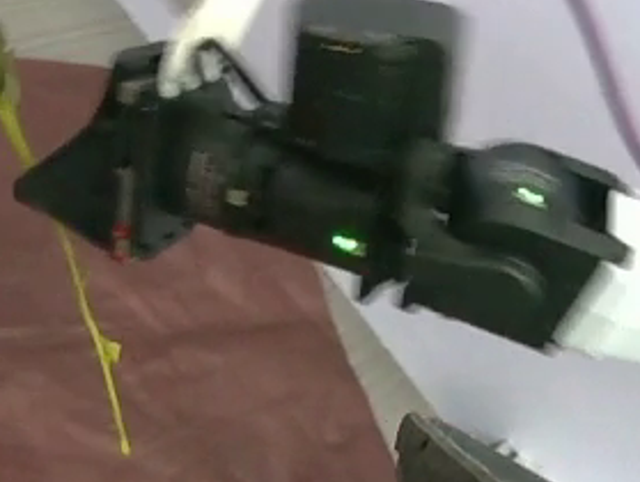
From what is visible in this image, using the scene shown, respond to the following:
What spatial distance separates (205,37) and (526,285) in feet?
0.579

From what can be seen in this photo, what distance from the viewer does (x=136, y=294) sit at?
0.708m

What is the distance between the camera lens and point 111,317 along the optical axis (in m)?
0.677

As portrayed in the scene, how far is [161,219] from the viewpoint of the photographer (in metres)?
0.438

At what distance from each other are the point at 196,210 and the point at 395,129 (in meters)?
0.104

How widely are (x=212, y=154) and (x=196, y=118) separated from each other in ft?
0.063

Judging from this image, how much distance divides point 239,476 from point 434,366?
1.039 ft

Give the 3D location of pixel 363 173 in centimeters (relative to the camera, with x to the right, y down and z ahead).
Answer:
(1.7, -2.8, 38.7)

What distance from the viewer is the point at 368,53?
349mm

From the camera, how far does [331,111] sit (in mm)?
366

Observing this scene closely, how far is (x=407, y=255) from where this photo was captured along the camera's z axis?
1.241ft

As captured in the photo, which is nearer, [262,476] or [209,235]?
[262,476]

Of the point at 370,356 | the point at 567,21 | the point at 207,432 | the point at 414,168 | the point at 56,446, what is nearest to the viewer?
the point at 414,168

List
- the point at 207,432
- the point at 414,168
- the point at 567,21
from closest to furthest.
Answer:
the point at 414,168 → the point at 207,432 → the point at 567,21

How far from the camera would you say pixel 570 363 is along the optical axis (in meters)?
0.865

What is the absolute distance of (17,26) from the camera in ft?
2.621

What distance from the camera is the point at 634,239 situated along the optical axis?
1.270 ft

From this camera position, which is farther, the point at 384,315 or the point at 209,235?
the point at 384,315

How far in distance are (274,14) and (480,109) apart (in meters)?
0.221

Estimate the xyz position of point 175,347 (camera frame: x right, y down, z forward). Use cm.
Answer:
(-11.5, 8.5, 70.5)

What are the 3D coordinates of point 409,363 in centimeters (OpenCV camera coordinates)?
(8.7, 12.4, 92.2)

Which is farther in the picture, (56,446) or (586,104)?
(586,104)

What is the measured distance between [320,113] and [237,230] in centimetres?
7.8
